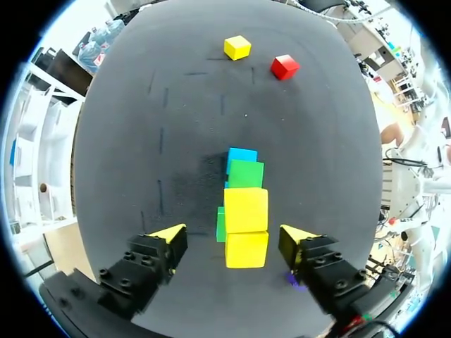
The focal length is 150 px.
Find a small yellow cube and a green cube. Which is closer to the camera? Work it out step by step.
Small yellow cube: pixel (244, 203), depth ≈ 10.1 cm
Green cube: pixel (246, 172), depth ≈ 13.1 cm
Compare the depths: 10.1 < 13.1
Closer: small yellow cube
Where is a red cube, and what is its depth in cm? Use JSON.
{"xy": [284, 67], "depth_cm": 16.8}
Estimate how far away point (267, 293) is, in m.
0.189
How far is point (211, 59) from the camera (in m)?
0.190
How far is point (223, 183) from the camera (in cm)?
18.8
